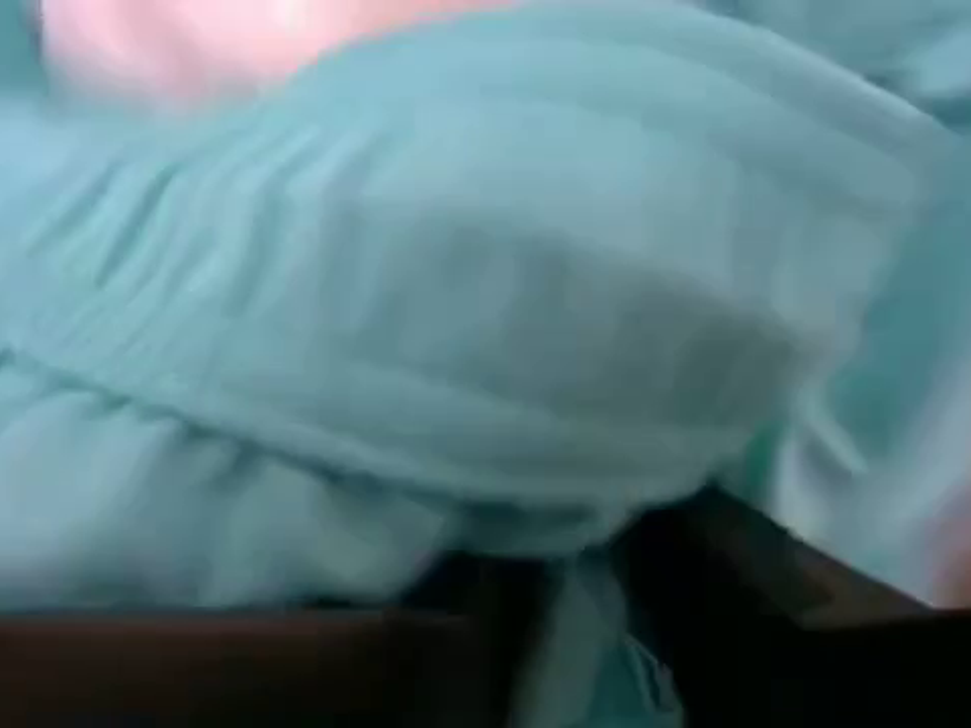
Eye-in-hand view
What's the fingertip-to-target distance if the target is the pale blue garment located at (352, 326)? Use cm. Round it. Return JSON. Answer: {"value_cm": 5}
